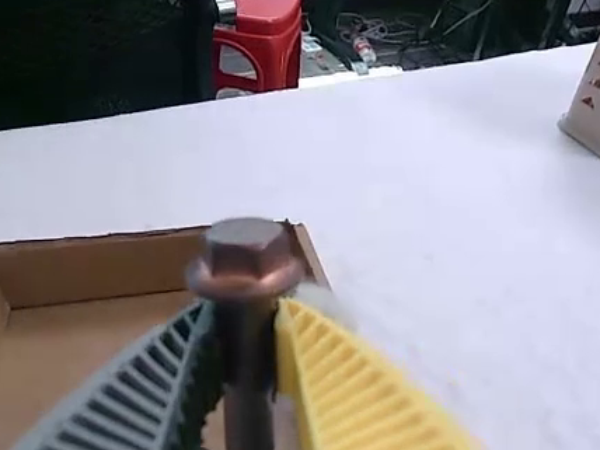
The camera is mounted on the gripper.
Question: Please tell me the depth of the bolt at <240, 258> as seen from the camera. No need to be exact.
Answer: 11 centimetres.

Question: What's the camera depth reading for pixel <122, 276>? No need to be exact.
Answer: 32 centimetres.

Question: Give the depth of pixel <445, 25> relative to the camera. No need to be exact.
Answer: 212 centimetres.

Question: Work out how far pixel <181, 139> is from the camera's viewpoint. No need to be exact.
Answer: 45 centimetres.

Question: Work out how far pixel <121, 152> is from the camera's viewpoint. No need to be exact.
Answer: 43 centimetres.

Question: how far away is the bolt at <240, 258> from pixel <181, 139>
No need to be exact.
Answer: 35 centimetres.

